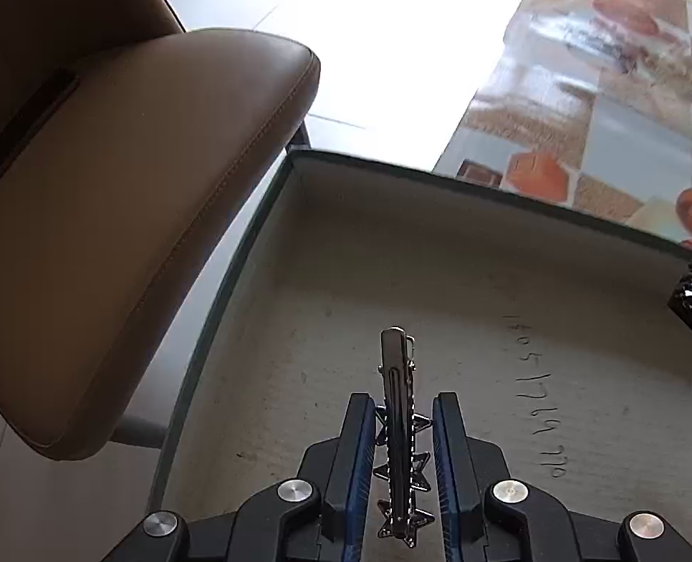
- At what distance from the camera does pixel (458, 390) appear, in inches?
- 5.9 in
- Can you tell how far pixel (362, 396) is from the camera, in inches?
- 4.4 in
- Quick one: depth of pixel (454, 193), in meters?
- 0.151 m
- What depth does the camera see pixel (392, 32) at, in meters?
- 1.080 m
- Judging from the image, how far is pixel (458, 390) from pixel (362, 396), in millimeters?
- 51 mm
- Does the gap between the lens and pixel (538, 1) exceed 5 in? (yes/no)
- yes
